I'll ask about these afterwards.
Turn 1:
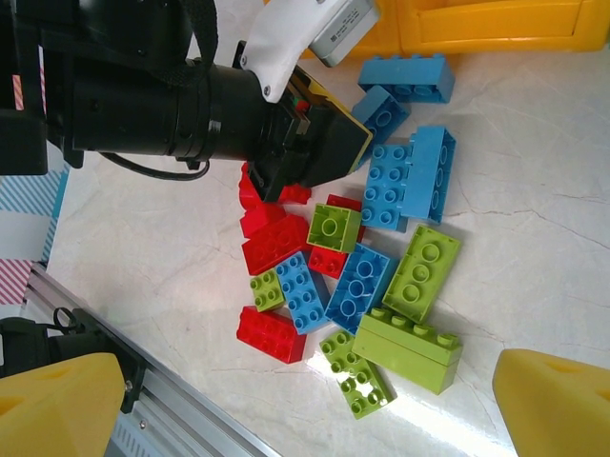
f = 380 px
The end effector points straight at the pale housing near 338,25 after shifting 0.7 in to the right and 3.3 in up.
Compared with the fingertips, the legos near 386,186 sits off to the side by 2.4 in to the right.
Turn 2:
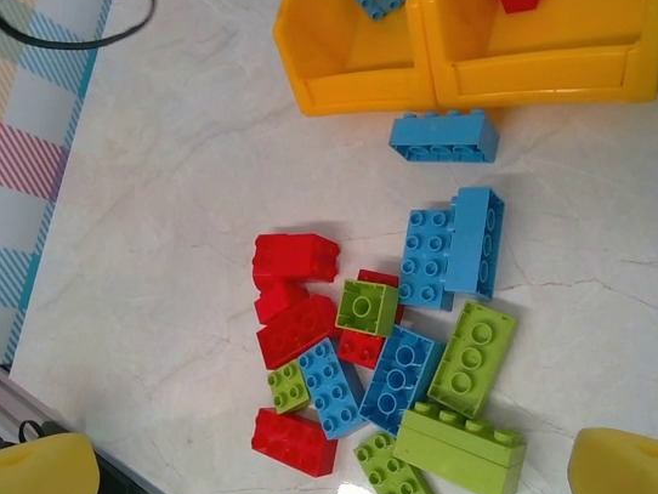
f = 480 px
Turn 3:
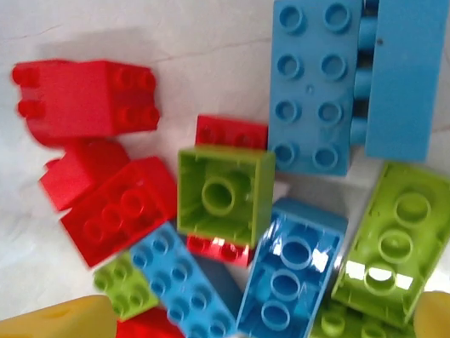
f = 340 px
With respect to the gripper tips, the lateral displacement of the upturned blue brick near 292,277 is 0.5 in to the right.
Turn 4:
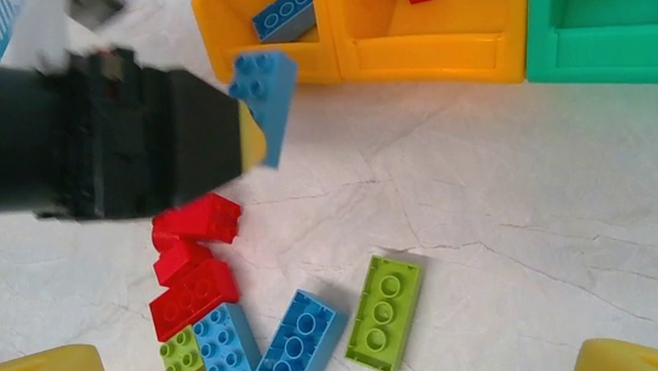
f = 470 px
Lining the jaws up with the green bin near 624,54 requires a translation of 5.8 in to the right and 1.1 in up.
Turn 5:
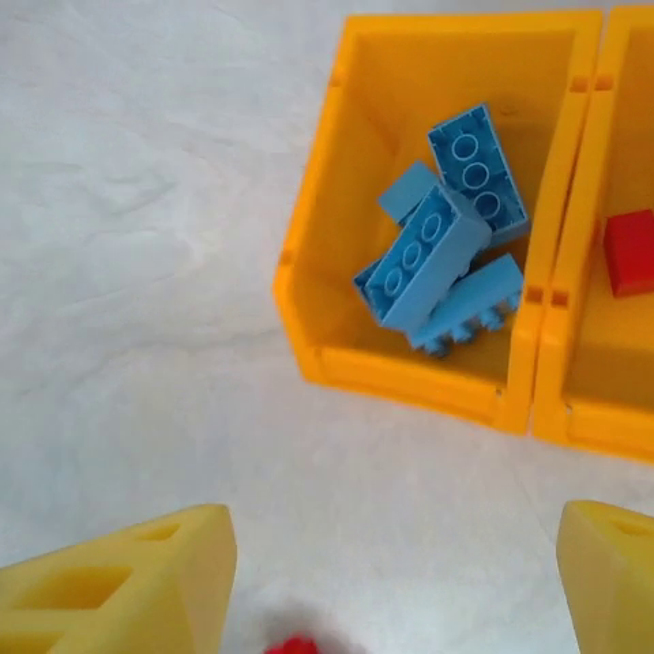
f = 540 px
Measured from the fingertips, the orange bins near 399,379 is 6.5 in away.
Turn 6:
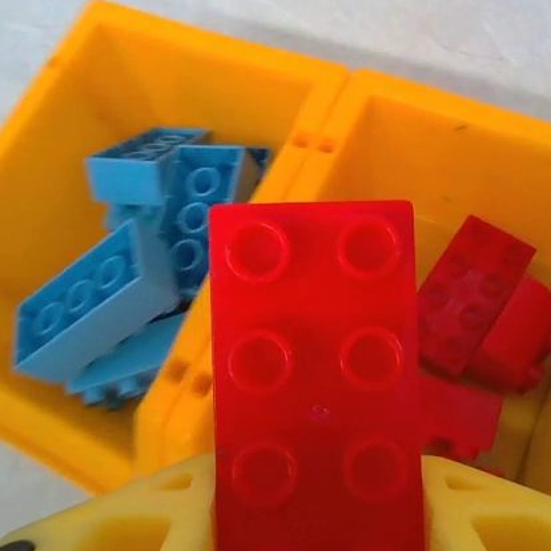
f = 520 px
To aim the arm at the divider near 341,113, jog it 0.3 in to the right and 1.8 in up.
